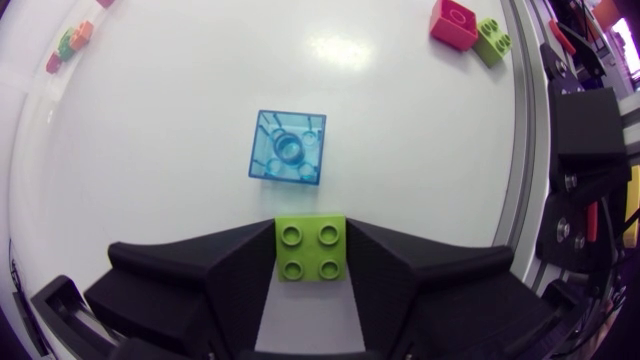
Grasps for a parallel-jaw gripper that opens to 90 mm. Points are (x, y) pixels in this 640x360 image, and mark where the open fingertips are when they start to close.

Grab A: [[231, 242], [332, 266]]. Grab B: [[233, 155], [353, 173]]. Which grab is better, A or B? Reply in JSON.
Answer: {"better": "B", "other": "misses"}

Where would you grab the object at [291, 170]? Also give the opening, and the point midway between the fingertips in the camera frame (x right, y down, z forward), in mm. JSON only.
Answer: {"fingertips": [[242, 147], [345, 157]], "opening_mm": 54, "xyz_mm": [-9, -6, 115]}

